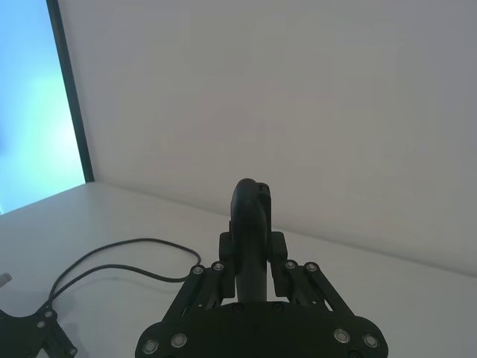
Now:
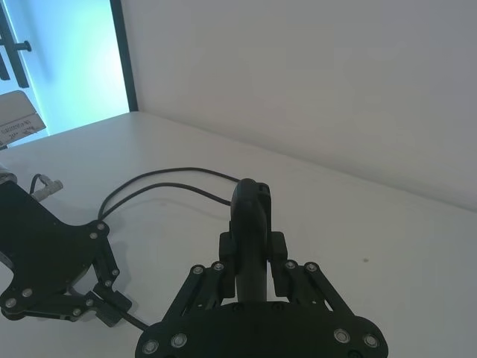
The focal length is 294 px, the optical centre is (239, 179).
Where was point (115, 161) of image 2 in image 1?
[68, 237]
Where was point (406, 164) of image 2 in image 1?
[336, 219]
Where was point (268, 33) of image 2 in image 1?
[209, 114]
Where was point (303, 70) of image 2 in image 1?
[241, 143]
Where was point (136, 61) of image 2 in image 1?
[90, 136]
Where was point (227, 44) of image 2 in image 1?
[174, 122]
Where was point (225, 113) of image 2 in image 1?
[177, 181]
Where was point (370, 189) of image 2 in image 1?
[309, 243]
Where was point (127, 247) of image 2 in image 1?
[79, 329]
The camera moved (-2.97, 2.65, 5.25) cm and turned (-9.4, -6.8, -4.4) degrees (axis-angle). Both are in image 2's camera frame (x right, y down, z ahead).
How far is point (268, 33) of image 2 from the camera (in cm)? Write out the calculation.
Same point in image 1: (209, 114)
Lens distortion: small
Corrected for the turn = (209, 114) rotated by (9.4, 6.8, 4.4) degrees = (251, 61)
Disparity in y = 61 − 33 = 28 px
Pixels from centre = 61 − 179 = -118 px
Depth = (focal length × move down − pixels from centre × move ahead) / disparity = (294 × 2.65 − (-118) × 5.25) / 28 = (779.1 − (-619.5)) / 28 = 1398.6 / 28 = 49.9 cm
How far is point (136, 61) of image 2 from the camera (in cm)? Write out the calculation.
Same point in image 1: (90, 136)
Lens distortion: small
Corrected for the turn = (90, 136) rotated by (9.4, 6.8, 4.4) degrees = (132, 79)
Disparity in y = 79 − 61 = 18 px
Pixels from centre = 79 − 179 = -100 px
Depth = (focal length × move down − pixels from centre × move ahead) / disparity = (294 × 2.65 − (-100) × 5.25) / 18 = (779.1 − (-525)) / 18 = 1304.1 / 18 = 72.4 cm
